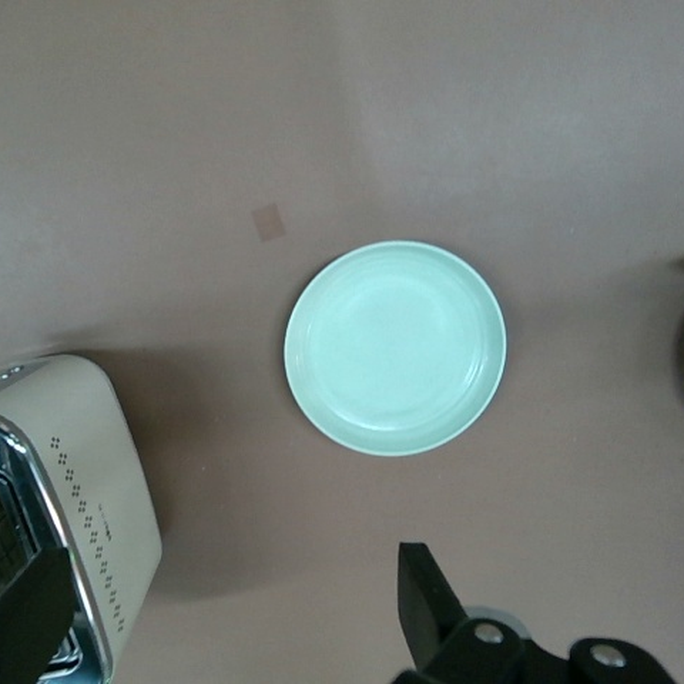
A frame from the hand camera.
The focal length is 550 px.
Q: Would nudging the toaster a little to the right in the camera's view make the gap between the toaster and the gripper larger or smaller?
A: smaller
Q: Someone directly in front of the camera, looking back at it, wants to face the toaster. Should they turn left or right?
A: right
